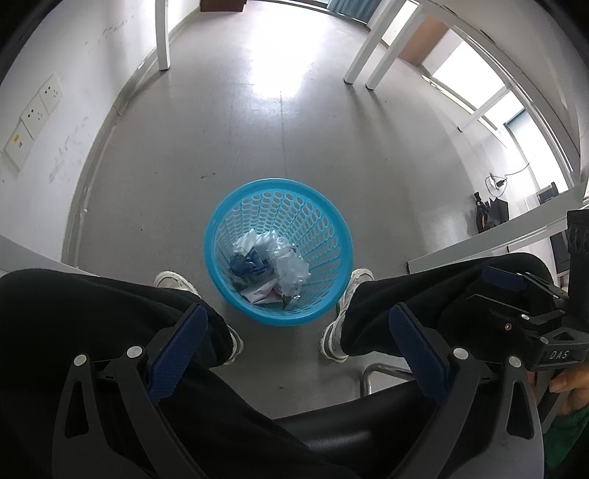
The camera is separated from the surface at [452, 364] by 61 millimeters.
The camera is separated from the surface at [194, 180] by 637 millimeters.
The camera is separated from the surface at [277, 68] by 930 millimeters.
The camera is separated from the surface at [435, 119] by 1272 millimeters.
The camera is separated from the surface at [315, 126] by 846 millimeters.
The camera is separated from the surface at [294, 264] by 503 millimeters.
